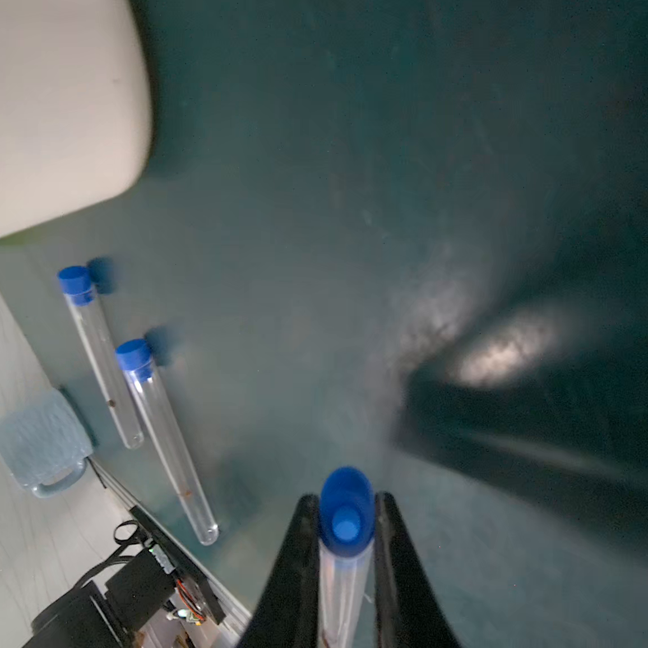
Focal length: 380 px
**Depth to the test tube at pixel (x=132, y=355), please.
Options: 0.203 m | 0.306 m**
0.203 m

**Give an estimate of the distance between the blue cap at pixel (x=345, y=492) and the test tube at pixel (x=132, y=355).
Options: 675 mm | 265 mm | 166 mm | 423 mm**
166 mm

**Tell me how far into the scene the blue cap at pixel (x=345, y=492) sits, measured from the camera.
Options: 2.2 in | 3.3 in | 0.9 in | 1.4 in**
3.3 in

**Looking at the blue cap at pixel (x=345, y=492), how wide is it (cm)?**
1.2 cm

